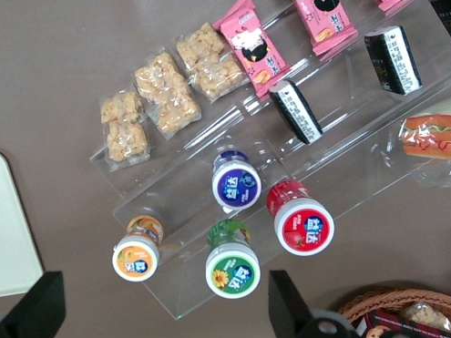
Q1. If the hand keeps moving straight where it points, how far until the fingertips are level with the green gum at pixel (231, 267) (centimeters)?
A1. approximately 18.4 centimeters

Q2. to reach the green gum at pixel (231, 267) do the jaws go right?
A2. yes

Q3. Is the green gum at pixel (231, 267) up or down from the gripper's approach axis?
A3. down

